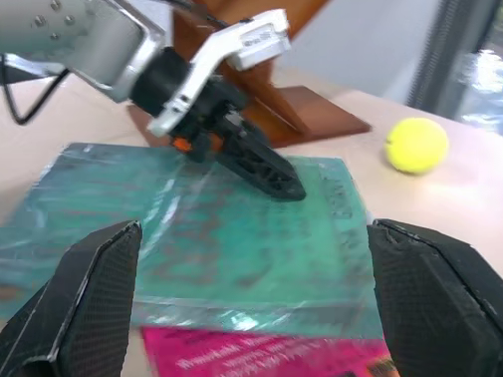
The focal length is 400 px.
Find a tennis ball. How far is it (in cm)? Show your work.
Pixel: (418, 141)
Endpoints: (417, 118), (417, 174)
Span in pixels = 174 - 118 = 56 px
Physical span ≈ 5.8 cm
Distance = focal length × physical span / span in pixels = 400 × 5.8 / 56 = 41.4 cm
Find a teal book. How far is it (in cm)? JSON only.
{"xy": [235, 259], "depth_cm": 22.9}
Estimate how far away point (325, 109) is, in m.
0.544
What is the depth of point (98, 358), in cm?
6.9
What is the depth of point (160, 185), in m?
0.287
